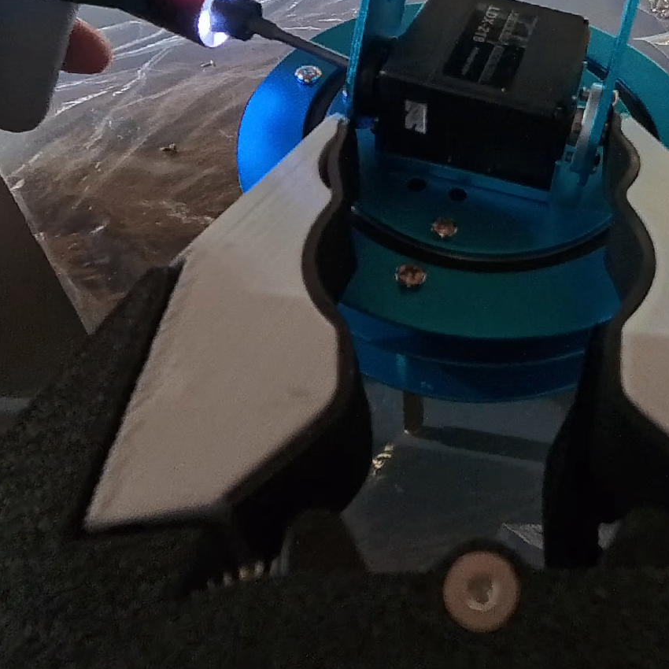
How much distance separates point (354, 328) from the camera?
0.13m

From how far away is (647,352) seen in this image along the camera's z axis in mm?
73

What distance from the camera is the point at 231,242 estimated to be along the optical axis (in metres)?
0.10

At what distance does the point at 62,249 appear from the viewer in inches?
9.52

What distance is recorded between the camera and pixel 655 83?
0.493 feet

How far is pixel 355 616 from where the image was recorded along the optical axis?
57 millimetres

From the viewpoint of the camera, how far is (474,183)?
0.14m

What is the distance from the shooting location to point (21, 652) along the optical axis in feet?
0.22

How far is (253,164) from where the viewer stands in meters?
0.15
